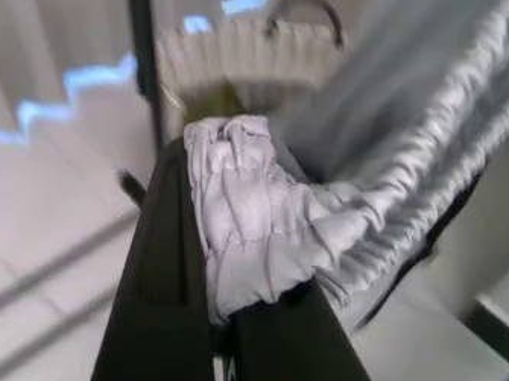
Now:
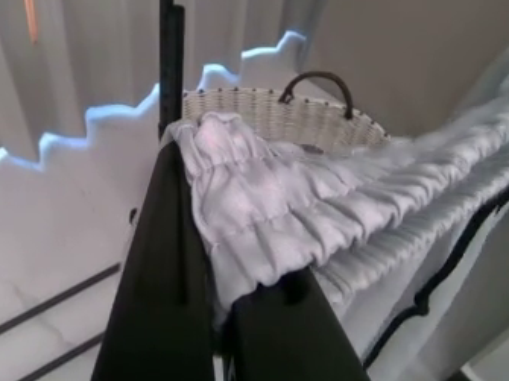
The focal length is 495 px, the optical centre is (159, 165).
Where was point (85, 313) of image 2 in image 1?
[80, 282]
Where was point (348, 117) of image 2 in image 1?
[339, 44]
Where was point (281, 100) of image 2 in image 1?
[266, 34]
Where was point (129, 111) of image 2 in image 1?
[112, 74]
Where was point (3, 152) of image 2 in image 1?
out of view
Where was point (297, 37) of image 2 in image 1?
out of view
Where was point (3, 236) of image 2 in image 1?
out of view
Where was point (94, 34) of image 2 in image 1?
out of view
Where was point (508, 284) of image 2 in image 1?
out of view
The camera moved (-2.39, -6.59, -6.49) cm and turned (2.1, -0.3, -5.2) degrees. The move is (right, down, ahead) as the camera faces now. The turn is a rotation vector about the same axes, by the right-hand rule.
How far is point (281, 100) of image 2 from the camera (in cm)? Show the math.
In image 1: (266, 34)
Lens distortion: small
Without the rotation = (266, 34) rotated by (-2.1, 0.3, 5.2) degrees = (278, 63)
Parallax in y = 63 − 100 = -37 px
Pixels from centre = 63 − 165 = -102 px
Depth = (focal length × move down − pixels from centre × move ahead) ÷ parallax = (495 × (-6.59) − (-102) × (-6.49)) ÷ (-37) = (-3262.05 − 661.98) ÷ (-37) = -3924.03 ÷ (-37) = 106.1 cm
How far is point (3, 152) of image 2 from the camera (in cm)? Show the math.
In image 1: out of view, so can't triangulate
Depth ≈ 152.4 cm
